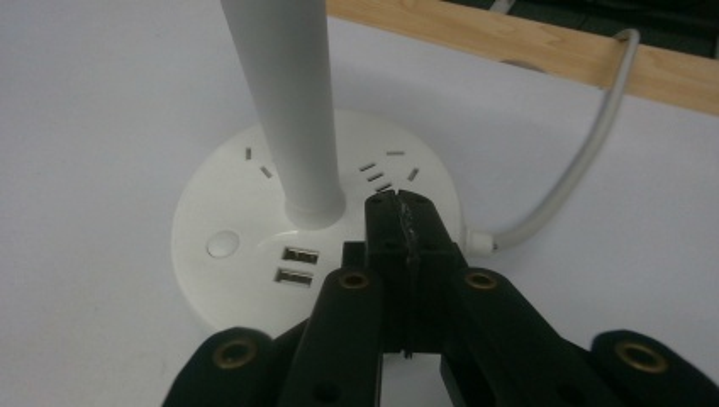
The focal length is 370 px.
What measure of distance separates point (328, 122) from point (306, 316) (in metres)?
0.06

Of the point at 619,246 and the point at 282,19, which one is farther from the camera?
the point at 619,246

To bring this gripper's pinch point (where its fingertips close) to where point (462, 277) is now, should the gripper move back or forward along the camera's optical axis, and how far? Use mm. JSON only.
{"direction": "back", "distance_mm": 38}

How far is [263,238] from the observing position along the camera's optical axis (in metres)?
0.14

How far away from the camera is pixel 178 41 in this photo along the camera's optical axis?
0.27m

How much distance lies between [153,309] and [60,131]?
141 millimetres

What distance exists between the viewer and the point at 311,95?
3.75 inches

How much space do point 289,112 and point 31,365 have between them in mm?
148

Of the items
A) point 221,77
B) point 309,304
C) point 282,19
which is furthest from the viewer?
point 221,77

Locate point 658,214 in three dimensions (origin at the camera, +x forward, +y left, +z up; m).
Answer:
(0.178, -0.146, -0.006)

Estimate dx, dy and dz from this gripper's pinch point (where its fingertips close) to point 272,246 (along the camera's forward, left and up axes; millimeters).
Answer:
(26, 41, -10)

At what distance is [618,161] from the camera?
0.20 meters

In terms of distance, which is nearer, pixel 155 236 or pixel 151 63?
pixel 155 236

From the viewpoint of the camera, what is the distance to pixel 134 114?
0.23m

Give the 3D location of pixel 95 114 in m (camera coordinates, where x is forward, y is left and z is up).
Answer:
(0.226, 0.163, 0.055)

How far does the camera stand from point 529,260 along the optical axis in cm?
16.5

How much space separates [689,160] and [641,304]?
98 millimetres

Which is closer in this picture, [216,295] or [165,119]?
[216,295]

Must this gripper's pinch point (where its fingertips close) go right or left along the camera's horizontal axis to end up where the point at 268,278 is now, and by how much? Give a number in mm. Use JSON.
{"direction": "left", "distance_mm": 41}

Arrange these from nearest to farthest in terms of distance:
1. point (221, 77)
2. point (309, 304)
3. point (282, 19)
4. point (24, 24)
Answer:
1. point (282, 19)
2. point (309, 304)
3. point (221, 77)
4. point (24, 24)

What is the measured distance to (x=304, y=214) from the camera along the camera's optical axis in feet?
0.45

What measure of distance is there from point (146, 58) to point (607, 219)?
0.991 ft

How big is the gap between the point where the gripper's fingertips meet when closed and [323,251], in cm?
3.4

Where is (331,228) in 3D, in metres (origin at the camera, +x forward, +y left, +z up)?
(0.141, 0.010, -0.010)

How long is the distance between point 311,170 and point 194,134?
0.13 meters

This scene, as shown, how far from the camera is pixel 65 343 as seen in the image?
0.487ft

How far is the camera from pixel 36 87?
0.793ft
